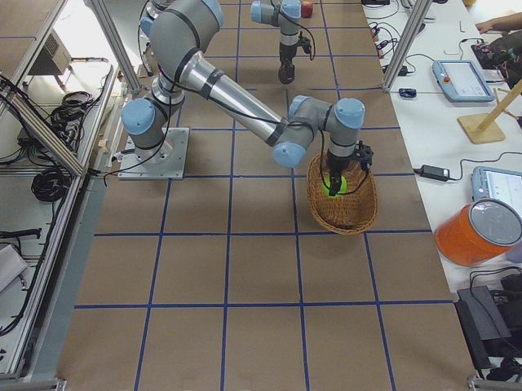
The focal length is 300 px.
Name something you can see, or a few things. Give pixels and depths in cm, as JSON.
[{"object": "aluminium frame post", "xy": [418, 17], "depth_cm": 109.8}, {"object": "blue teach pendant tablet", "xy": [460, 81], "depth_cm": 152.0}, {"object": "wooden stand", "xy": [480, 129], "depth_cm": 137.1}, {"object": "orange plastic bucket", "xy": [479, 231], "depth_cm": 92.0}, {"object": "black power adapter", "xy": [429, 172], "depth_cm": 125.4}]
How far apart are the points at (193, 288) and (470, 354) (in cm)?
84.6
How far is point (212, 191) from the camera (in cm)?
115.0
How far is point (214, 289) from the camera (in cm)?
97.3
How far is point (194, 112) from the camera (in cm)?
135.0
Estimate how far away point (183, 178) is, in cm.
118.2
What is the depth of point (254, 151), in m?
1.25
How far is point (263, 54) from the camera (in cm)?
155.8
